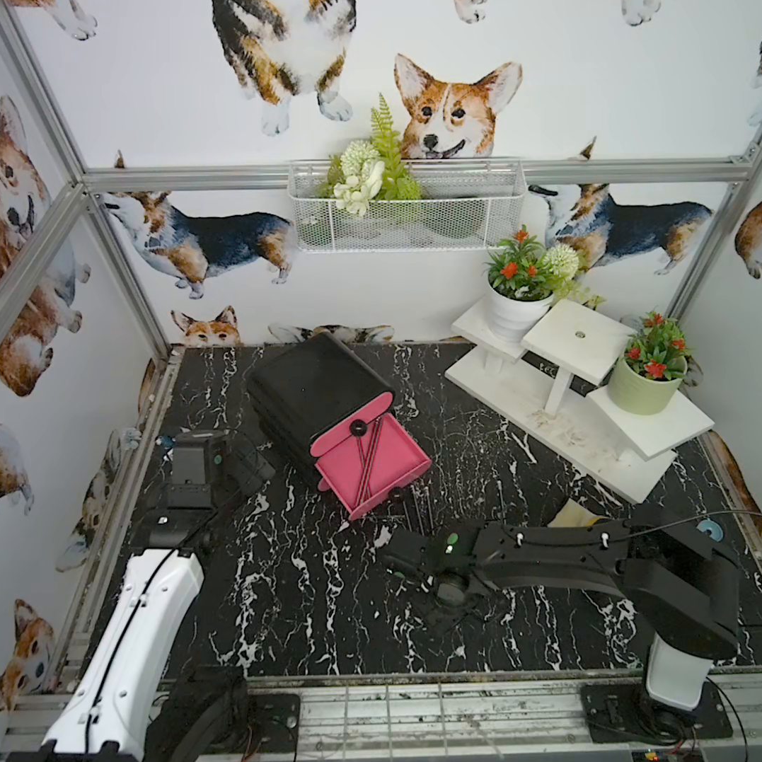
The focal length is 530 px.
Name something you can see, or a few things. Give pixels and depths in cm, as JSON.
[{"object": "white pot red flowers", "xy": [523, 278], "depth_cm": 92.1}, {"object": "green fern white flowers", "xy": [361, 173], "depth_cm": 81.1}, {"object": "green pot red flowers", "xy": [647, 377], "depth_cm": 83.3}]
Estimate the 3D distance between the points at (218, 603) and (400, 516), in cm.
33.7
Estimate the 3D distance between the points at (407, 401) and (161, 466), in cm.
50.9
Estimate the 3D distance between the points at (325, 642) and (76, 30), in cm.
99.5
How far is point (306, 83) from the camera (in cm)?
84.7
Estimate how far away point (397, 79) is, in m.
0.847
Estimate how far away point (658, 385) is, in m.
0.843
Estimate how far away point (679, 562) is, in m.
0.508
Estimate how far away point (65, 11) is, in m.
0.763
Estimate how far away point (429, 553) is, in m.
0.684
